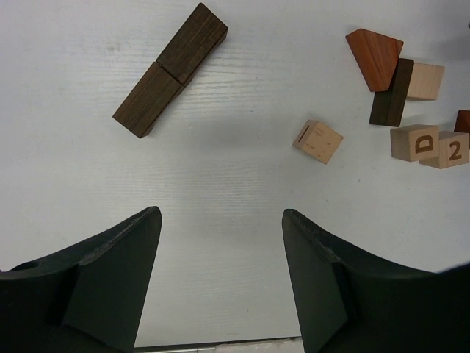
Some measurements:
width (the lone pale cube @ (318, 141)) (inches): 1.4
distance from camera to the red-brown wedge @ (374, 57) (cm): 24.6
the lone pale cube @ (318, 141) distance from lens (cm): 25.9
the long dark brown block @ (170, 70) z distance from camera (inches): 9.3
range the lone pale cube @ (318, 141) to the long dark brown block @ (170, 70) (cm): 14.2
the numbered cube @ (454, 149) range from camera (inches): 10.7
